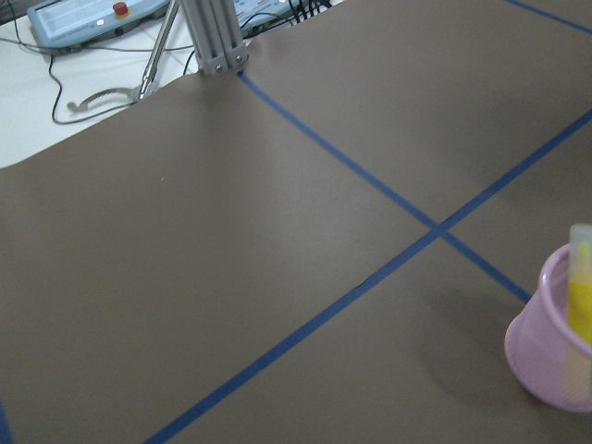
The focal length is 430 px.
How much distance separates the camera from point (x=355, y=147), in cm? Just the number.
48.5
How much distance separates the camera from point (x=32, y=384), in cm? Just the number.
35.9
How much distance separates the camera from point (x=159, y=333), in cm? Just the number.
37.6
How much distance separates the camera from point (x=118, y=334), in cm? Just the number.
37.9
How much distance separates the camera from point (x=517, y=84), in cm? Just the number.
51.8
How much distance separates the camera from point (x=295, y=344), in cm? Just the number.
35.7
